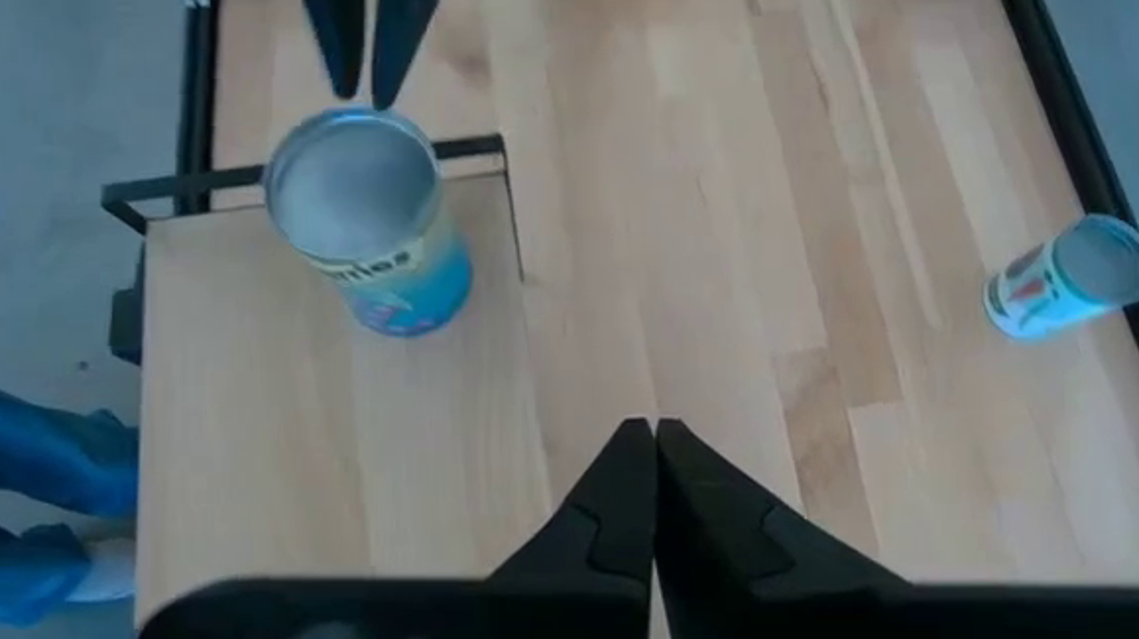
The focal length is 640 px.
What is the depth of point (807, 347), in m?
0.491
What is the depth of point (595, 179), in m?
0.528
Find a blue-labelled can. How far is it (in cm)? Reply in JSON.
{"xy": [355, 195], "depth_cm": 25.3}
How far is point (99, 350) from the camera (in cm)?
126.2
